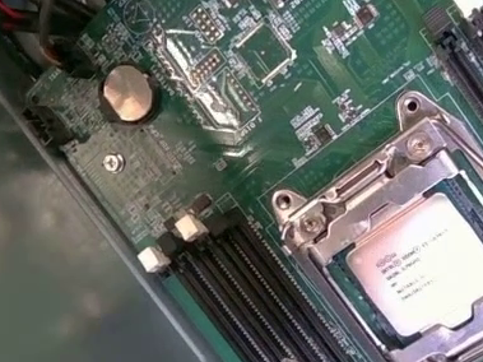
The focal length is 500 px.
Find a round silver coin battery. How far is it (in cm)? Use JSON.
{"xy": [130, 93], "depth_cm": 18.6}
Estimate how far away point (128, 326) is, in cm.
18.3
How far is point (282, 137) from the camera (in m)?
0.183
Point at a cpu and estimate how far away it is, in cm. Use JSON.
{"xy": [430, 263], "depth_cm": 17.6}
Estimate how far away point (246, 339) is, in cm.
20.6
